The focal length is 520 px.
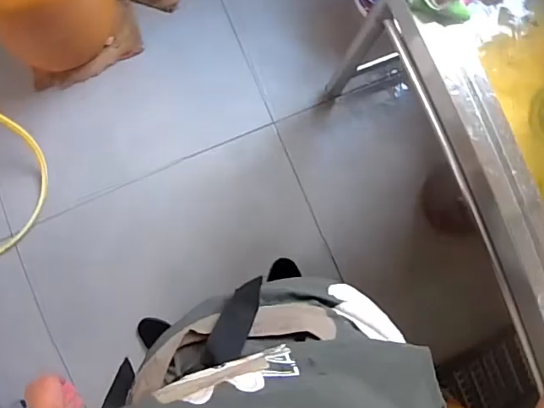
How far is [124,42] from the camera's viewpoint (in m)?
1.282

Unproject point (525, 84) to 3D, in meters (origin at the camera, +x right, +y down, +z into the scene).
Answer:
(0.418, -0.193, 0.768)

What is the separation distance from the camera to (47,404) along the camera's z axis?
0.528m

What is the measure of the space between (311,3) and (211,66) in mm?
332

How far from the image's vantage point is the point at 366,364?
34.8 cm

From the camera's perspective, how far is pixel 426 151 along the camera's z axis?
132.3 cm

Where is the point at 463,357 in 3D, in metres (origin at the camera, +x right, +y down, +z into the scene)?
(0.514, 0.430, 1.311)

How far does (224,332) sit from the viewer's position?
18.33 inches

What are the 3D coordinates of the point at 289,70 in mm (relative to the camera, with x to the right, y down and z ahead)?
(44, -341, 1295)

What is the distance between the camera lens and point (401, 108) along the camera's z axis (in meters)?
1.358

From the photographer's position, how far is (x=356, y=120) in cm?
135.6

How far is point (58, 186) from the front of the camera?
115.9 cm

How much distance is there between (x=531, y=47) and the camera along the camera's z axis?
0.760 meters

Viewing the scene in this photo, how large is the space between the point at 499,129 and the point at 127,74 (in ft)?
3.217
